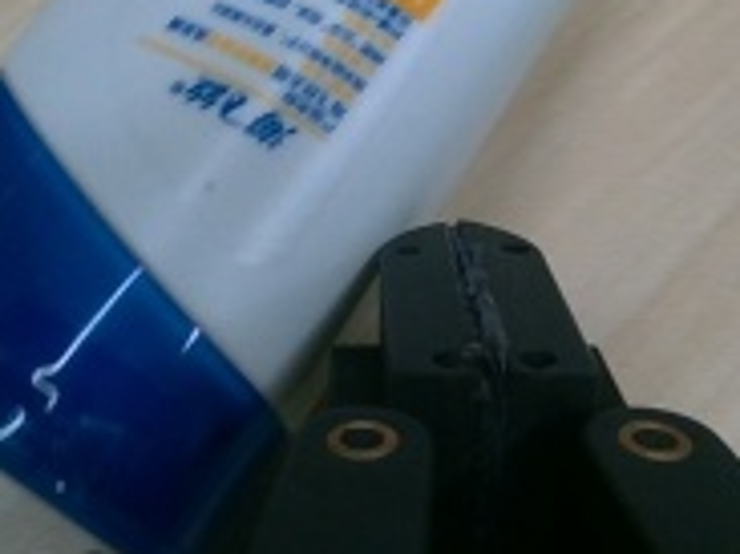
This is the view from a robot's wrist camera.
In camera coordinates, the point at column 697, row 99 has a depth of 6 in.
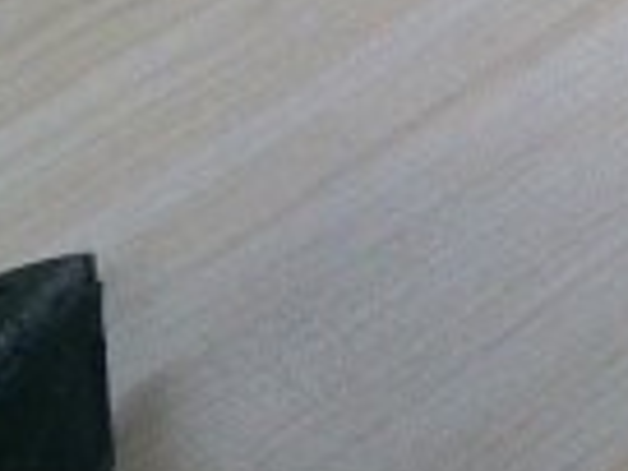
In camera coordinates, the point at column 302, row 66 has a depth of 5 in.
